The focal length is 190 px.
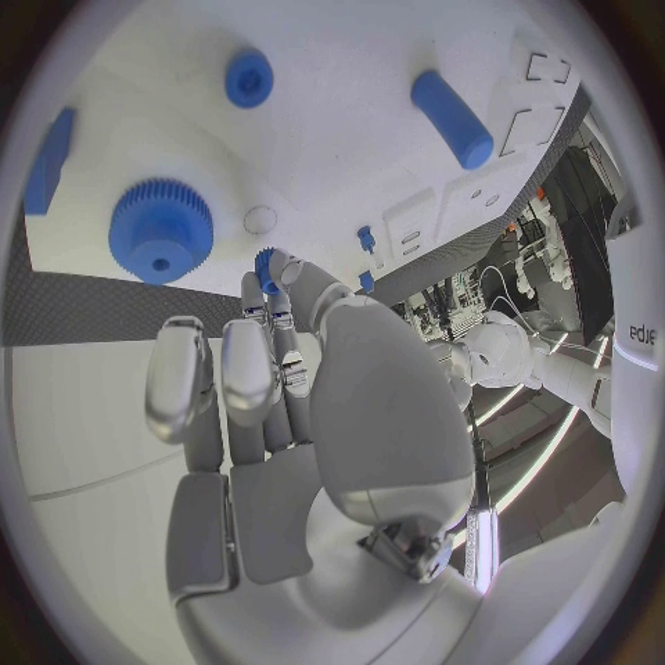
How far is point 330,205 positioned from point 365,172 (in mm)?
33

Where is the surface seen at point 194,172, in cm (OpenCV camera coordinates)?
(-6.5, -6.3, 6.5)

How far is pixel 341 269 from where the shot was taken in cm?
24.0

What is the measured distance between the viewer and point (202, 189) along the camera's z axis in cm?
7.6

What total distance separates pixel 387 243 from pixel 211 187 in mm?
192

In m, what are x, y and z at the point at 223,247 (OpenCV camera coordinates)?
(-0.077, -0.052, 0.123)

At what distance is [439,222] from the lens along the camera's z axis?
0.19 metres

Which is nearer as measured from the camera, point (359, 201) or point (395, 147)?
point (395, 147)

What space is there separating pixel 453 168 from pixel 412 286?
0.40m

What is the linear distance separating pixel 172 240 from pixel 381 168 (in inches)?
5.19

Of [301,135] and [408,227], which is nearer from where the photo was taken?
[301,135]

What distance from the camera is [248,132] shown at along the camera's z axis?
0.06m

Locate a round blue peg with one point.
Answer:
[250, 79]

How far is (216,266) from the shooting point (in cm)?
13.8

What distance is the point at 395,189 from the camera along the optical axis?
133 mm

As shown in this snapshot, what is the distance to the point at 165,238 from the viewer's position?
66 mm

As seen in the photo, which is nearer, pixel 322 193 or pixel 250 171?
pixel 250 171

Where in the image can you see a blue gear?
[161, 229]

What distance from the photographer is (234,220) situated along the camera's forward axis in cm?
10.6
